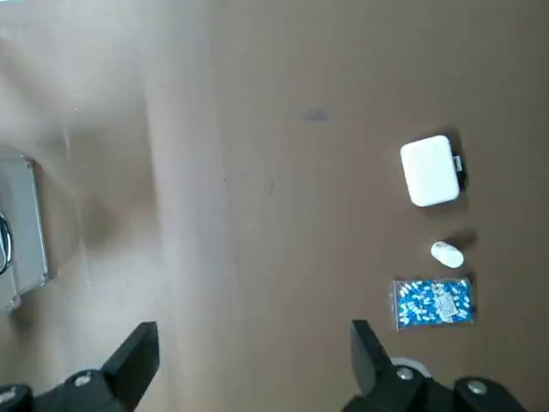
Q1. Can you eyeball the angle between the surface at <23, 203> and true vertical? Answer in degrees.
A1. Approx. 3°.

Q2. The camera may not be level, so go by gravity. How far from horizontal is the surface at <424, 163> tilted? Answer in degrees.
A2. Approx. 6°.

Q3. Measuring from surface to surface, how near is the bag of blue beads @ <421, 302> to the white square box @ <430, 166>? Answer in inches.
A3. Approx. 5.3 inches.

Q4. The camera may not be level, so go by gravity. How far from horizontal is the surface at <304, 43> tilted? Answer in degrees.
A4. Approx. 0°.

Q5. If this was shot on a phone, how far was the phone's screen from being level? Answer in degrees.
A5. Approx. 9°.

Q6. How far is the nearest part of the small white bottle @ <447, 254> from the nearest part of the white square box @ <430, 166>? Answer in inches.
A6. Approx. 2.8 inches.

